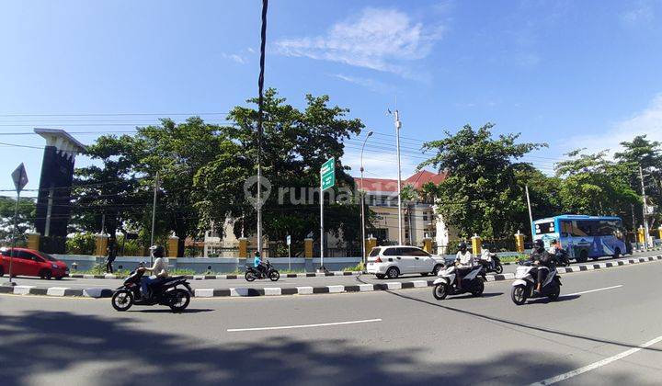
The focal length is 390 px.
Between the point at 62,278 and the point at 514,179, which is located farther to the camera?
the point at 514,179

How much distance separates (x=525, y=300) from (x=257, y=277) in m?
12.3

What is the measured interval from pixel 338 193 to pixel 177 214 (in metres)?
15.8

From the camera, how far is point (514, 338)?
6145 millimetres

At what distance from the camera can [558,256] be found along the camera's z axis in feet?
72.4

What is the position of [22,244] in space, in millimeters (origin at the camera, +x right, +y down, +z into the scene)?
(-36176, 5984, 45500)

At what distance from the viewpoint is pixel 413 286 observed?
14.0 m

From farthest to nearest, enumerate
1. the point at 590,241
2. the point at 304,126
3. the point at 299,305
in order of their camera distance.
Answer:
1. the point at 304,126
2. the point at 590,241
3. the point at 299,305

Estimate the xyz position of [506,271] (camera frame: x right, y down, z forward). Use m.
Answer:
(9.88, 4.43, 21.88)

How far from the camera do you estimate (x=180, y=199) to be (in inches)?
1444

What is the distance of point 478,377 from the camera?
4.41 meters

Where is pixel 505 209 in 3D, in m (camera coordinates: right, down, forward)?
(15.65, 1.45, 34.84)

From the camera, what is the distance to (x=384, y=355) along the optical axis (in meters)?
5.24

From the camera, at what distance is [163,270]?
28.5 feet

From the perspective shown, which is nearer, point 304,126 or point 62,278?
point 62,278

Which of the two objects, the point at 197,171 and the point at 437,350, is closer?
the point at 437,350

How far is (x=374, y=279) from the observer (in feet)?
59.0

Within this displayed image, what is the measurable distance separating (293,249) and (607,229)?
74.8 ft

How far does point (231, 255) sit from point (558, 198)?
35117 millimetres

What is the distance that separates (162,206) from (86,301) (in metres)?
28.2

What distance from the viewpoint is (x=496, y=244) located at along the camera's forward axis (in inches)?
1387

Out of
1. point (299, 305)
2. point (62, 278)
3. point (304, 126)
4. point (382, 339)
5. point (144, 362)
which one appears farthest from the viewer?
point (304, 126)

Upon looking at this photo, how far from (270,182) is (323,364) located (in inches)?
1053
